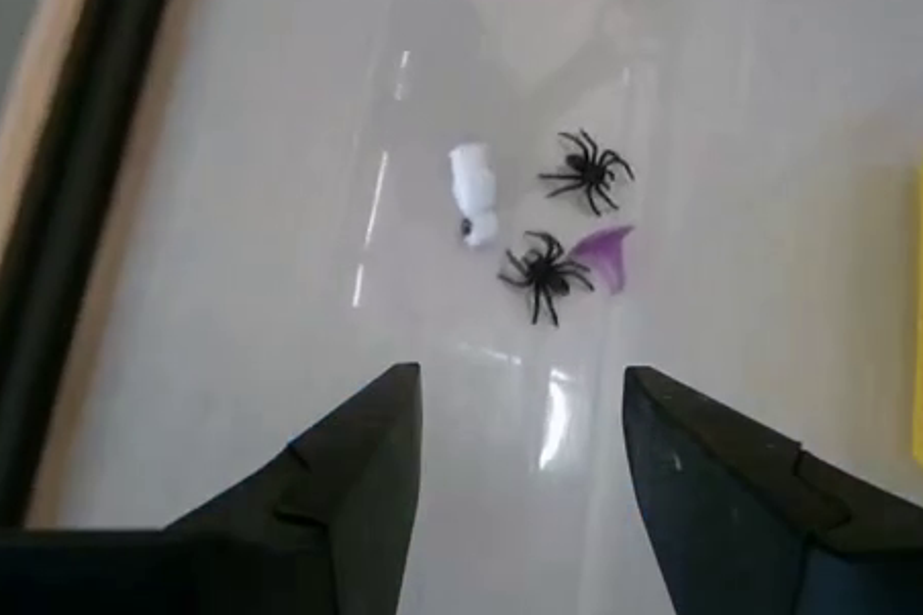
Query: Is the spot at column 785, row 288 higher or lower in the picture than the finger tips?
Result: In the picture, the spot at column 785, row 288 appears higher than the finger tips.
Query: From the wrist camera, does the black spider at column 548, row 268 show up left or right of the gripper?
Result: Right, I think.
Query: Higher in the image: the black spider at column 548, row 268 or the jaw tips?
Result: The black spider at column 548, row 268 is higher in the image.
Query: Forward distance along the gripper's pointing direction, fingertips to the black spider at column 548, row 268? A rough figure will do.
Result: 13 cm.
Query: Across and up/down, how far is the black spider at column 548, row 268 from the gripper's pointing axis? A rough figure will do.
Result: You'd move 2 cm to the right and 2 cm down.
